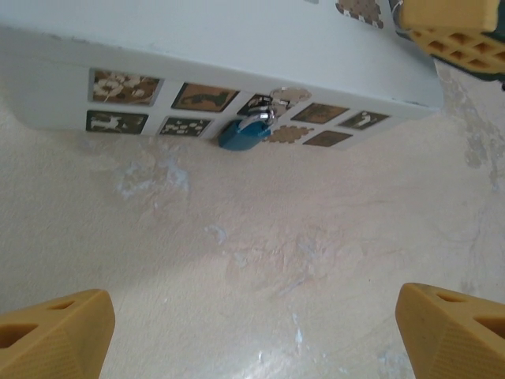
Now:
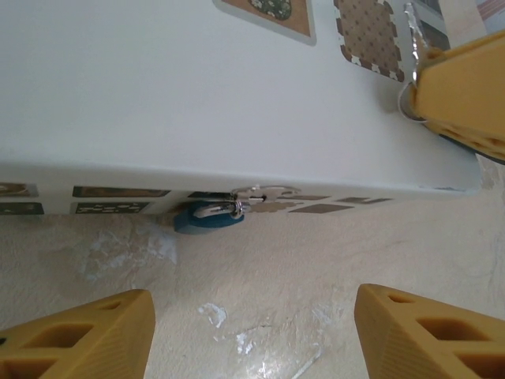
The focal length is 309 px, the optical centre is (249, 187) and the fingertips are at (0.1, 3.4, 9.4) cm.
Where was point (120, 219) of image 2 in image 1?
[146, 154]
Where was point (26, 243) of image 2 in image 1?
[82, 164]
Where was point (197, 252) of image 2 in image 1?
[205, 186]
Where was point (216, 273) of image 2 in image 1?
[219, 204]
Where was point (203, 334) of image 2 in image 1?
[208, 247]
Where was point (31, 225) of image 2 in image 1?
[84, 152]
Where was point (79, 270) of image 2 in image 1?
[117, 187]
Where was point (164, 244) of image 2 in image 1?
[179, 177]
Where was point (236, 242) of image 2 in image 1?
[235, 182]
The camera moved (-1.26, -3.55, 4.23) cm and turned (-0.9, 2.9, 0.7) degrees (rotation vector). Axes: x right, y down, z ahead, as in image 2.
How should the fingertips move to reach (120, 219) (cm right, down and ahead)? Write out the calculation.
In image 1: (146, 154)
Lens distortion: small
Without the rotation = (146, 154) rotated by (0.9, -2.9, -0.7) degrees = (128, 150)
Parallax in y = 150 - 219 = -69 px
Pixels from centre = 150 - 187 = -37 px
Depth = (focal length * move down - pixels from centre * move ahead) / parallax = (309 * (-3.55) - (-37) * 4.23) / (-69) = (-1096.95 - (-156.51)) / (-69) = -940.44 / (-69) = 13.6 cm
Right of the camera = (x - centre x) * depth / focal length = (120 - 249) * 13.6 / 309 = -5.7 cm
Down from the camera = (y - centre y) * depth / focal length = (219 - 187) * 13.6 / 309 = 1.4 cm
From the fingertips = (right, down, depth) - fingertips = (-5.7, 1.4, 13.6) - (0.1, 3.4, 9.4) = (-5.8, -2.0, 4.2) cm
Between the fingers? no
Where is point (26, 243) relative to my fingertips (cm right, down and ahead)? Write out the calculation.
In image 1: (82, 164)
Lens distortion: small
Without the rotation = (82, 164) rotated by (0.9, -2.9, -0.7) degrees = (61, 161)
Parallax in y = 161 - 243 = -82 px
Pixels from centre = 161 - 187 = -26 px
Depth = (focal length * move down - pixels from centre * move ahead) / parallax = (309 * (-3.55) - (-26) * 4.23) / (-82) = (-1096.95 - (-109.98)) / (-82) = -986.97 / (-82) = 12.0 cm
Right of the camera: about -8.8 cm
Down from the camera: about 2.2 cm
From the fingertips = (right, down, depth) - fingertips = (-8.8, 2.2, 12.0) - (0.1, 3.4, 9.4) = (-8.9, -1.2, 2.6) cm
Between the fingers? no
